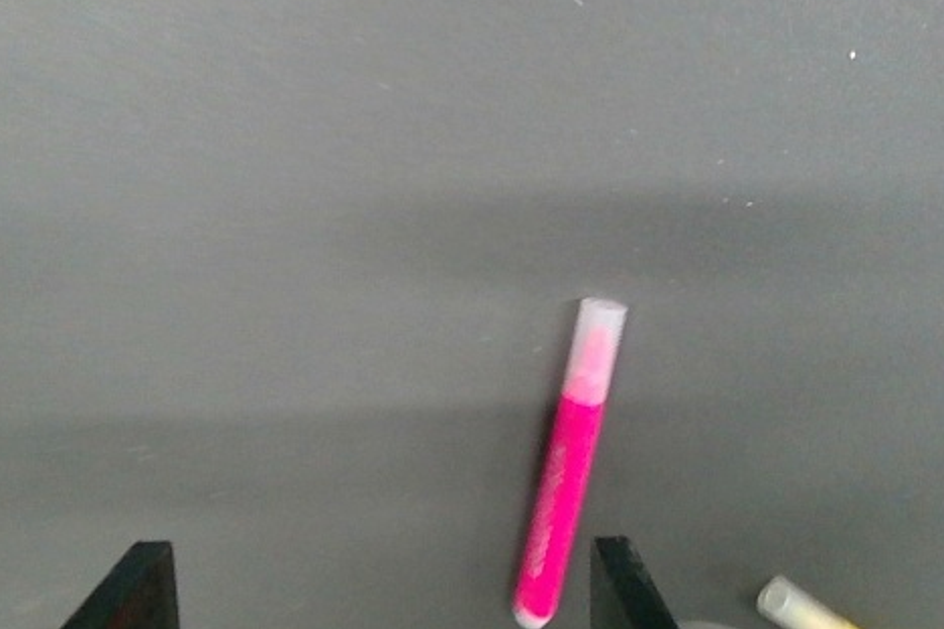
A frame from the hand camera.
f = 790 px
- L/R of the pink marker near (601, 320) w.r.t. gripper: right
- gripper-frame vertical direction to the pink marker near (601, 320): up
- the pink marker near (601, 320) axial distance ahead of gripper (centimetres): 12
